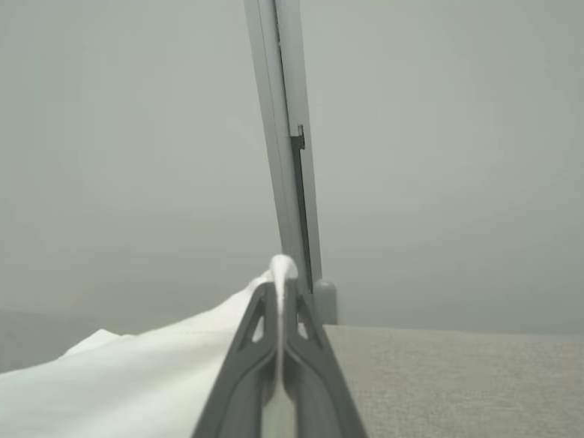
Camera-to-spot at <571, 386> range? I need it in cm.
24.6
Figure out whether the spot at <415, 70> or the spot at <234, 125> is nearer the camera.
spot at <415, 70>
Range to the spot at <91, 166>? I need it in cm.
68.0
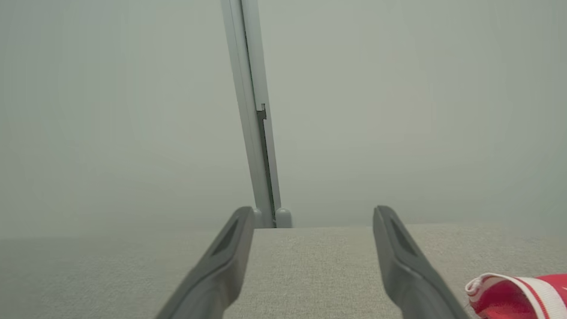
Camera-to-spot at <401, 146> range? I need it in cm.
66.2
Figure out whether the spot at <92, 261> or the spot at <536, 273> is nearer the camera.
spot at <536, 273>
Range to the spot at <194, 300>? I need it in cm.
6.9
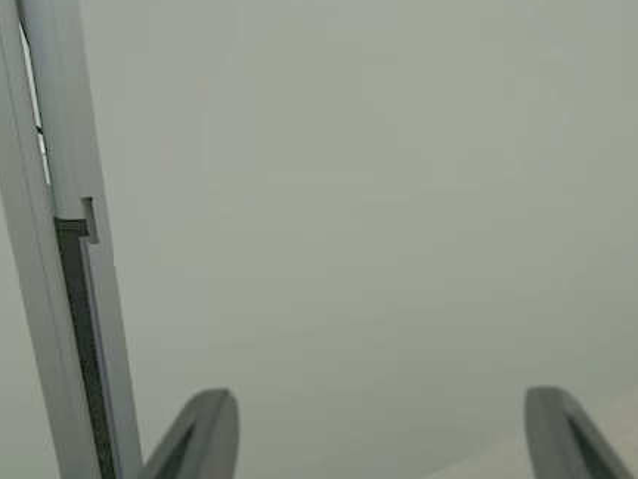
Camera-to-spot at <414, 65> range? I need it in cm.
71.1
Figure out whether the spot at <272, 46> or the spot at <550, 135> is nearer the camera.
spot at <272, 46>
Range to the spot at <380, 175>? I need it in cm.
71.1
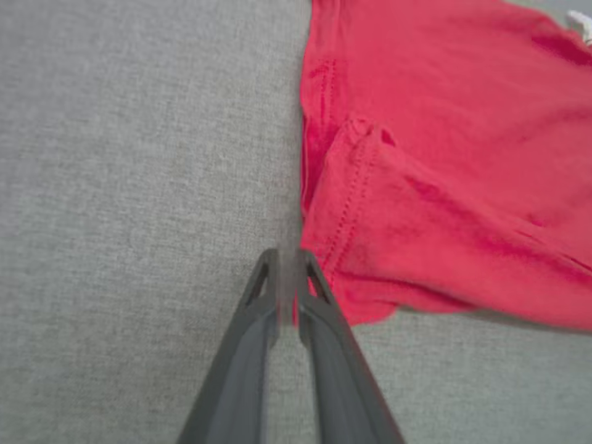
Camera-to-spot at <219, 63> range? I need it in cm.
14.9
Figure out whether the spot at <537, 383> or the spot at <51, 135> is nearer the camera.
spot at <51, 135>
Range to the spot at <586, 266>? I need it in cm.
15.9
